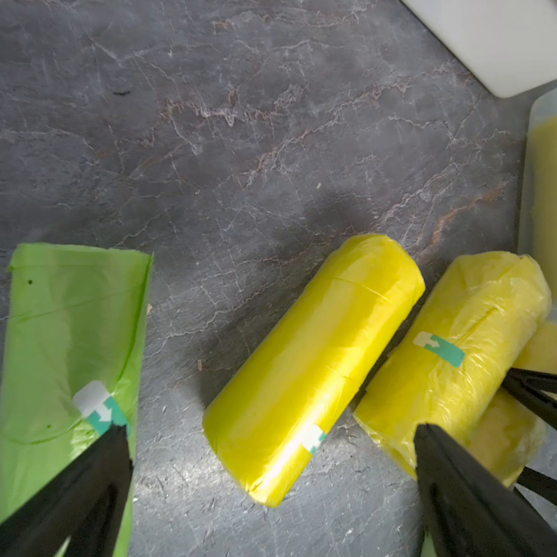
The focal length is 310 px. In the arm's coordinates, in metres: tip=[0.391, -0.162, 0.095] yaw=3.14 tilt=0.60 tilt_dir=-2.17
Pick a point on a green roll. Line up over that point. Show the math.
Green roll: pixel (76, 323)
Spot straight below the gripper: (223, 382)
Error right in the image ~ -0.058 m
Error up in the image ~ 0.034 m
Image right, in the arm's axes = (cos(yaw), sin(yaw)) = (cos(3.14), sin(3.14)) = (-1.000, 0.002)
Image up, in the arm's axes = (-sin(yaw), cos(yaw)) = (-0.002, -1.000)
Move = error right * image right + error up * image up = -0.058 * (-1.000, 0.002) + 0.034 * (-0.002, -1.000) = (0.058, -0.034) m
Goal = tip + move = (0.391, -0.162) + (0.058, -0.034) = (0.449, -0.196) m
Distance to move = sqrt(0.058**2 + (-0.034)**2) = 0.067 m
Lined up before the move (within 0.02 m)? 0.067 >= 0.02, so no
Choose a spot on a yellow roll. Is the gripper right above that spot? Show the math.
Yellow roll: pixel (268, 420)
Spot straight below the gripper: (223, 382)
Error right in the image ~ 0.015 m
Error up in the image ~ -0.011 m
Image right, in the arm's axes = (cos(yaw), sin(yaw)) = (cos(3.14), sin(3.14)) = (-1.000, 0.002)
Image up, in the arm's axes = (-sin(yaw), cos(yaw)) = (-0.002, -1.000)
Move = error right * image right + error up * image up = 0.015 * (-1.000, 0.002) + (-0.011) * (-0.002, -1.000) = (-0.015, 0.011) m
Goal = tip + move = (0.391, -0.162) + (-0.015, 0.011) = (0.376, -0.151) m
Distance to move = sqrt((-0.015)**2 + 0.011**2) = 0.019 m
Lined up (within 0.02 m)? 0.019 < 0.02, so yes
